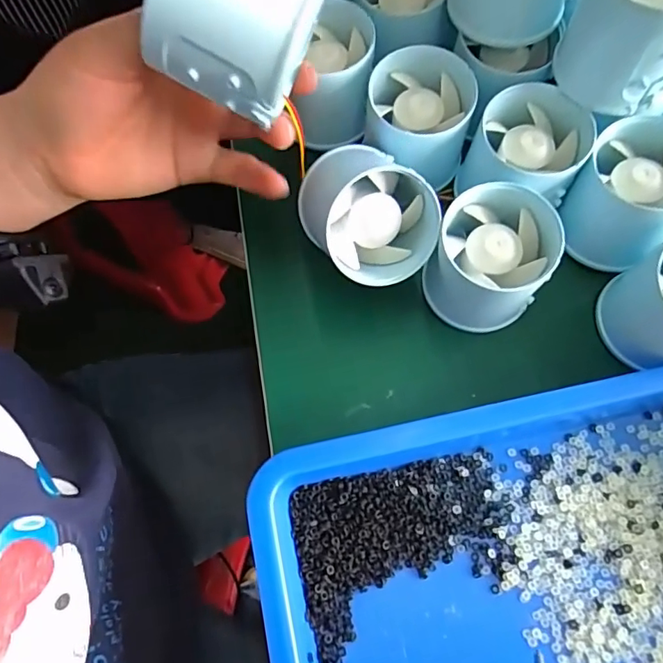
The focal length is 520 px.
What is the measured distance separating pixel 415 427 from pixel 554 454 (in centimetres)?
7.0

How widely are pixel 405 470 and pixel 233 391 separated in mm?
217

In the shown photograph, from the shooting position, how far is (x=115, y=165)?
0.237 meters

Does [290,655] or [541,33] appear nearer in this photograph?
[290,655]

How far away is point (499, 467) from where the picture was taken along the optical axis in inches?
9.44

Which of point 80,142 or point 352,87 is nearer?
point 80,142

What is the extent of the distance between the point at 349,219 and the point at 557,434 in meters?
0.138

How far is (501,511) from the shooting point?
0.234 metres

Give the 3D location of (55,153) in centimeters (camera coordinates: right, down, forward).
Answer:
(-12.3, -7.9, 23.3)

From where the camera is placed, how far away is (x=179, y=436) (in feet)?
1.347

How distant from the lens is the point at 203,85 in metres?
0.195

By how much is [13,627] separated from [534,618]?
198 mm

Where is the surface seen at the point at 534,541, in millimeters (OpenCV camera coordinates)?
(89, 92, 229)

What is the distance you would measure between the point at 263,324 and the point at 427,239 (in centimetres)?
10.4

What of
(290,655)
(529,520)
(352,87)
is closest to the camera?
(290,655)

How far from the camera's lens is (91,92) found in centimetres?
21.0

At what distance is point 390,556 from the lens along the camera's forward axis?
0.228 m

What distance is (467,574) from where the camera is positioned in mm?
227

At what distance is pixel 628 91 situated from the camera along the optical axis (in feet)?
0.747

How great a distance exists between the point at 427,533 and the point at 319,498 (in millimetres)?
50

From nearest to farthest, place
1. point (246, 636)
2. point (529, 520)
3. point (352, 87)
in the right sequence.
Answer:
point (529, 520), point (352, 87), point (246, 636)

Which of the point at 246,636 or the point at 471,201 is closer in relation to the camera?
the point at 471,201

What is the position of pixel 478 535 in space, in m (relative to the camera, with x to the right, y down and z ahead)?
(0.065, 0.090, 0.231)
